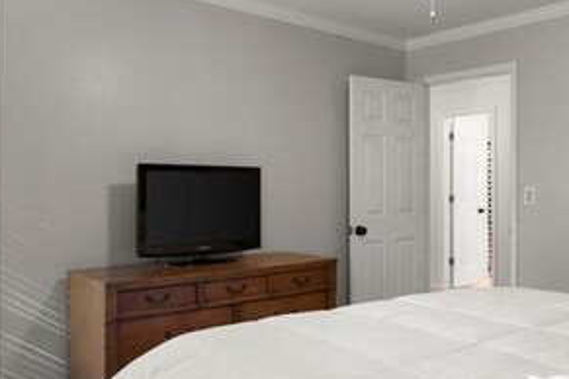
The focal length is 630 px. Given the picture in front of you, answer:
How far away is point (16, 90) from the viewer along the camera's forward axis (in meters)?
3.23

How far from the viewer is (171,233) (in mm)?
3544

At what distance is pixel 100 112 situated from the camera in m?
3.52

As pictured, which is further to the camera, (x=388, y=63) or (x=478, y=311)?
(x=388, y=63)

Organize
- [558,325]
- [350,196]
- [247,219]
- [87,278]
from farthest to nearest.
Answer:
[350,196], [247,219], [87,278], [558,325]

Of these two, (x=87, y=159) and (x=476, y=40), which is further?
(x=476, y=40)

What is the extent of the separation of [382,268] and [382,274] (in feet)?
0.15

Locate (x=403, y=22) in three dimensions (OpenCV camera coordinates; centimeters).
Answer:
(89, -125, 468)

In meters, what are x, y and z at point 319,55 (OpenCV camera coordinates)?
(0.26, -0.99, 4.62)

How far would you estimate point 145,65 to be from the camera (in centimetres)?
370

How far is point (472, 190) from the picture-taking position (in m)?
5.50

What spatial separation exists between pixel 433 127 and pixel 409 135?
320 millimetres

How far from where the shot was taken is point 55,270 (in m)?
3.37

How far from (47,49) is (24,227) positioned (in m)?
0.94

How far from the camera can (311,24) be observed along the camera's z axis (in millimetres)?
4535

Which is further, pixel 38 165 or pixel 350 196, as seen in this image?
pixel 350 196

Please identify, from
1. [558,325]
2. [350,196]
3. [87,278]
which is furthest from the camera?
[350,196]

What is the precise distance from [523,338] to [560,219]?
2.59 m

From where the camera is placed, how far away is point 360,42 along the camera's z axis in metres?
4.90

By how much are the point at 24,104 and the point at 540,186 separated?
3.35 metres

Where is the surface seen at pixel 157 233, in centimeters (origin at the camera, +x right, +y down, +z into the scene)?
(-70, 24, 349)

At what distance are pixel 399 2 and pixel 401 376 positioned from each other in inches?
124

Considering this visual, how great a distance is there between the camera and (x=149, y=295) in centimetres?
315
